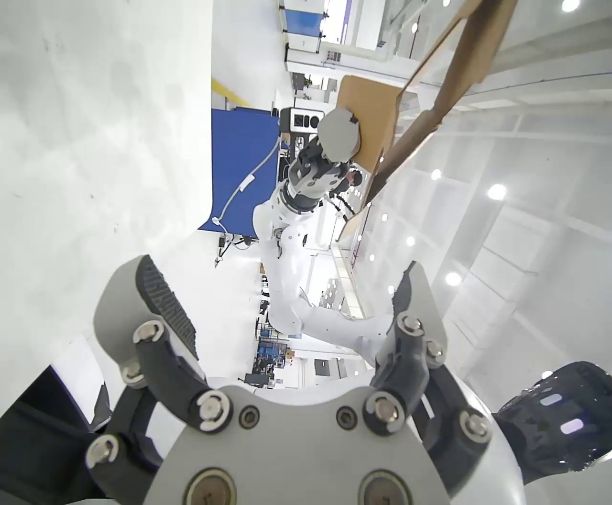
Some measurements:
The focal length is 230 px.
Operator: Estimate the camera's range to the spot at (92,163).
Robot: 239 mm
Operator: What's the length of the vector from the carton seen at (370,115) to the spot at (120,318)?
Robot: 263 mm
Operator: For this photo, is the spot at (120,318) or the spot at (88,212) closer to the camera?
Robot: The spot at (120,318)
